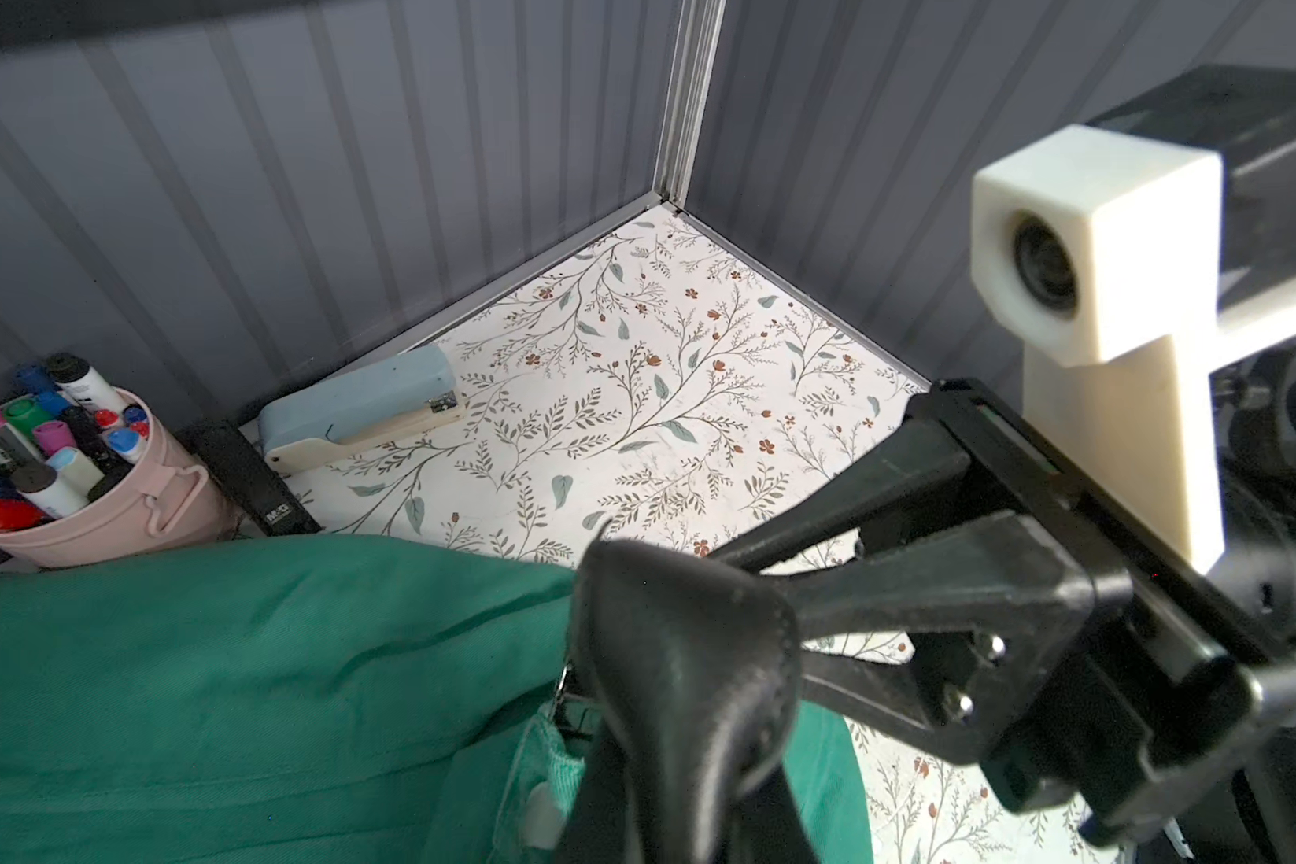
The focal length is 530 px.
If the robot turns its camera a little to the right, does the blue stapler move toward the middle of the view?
No
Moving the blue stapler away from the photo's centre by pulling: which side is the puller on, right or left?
Left
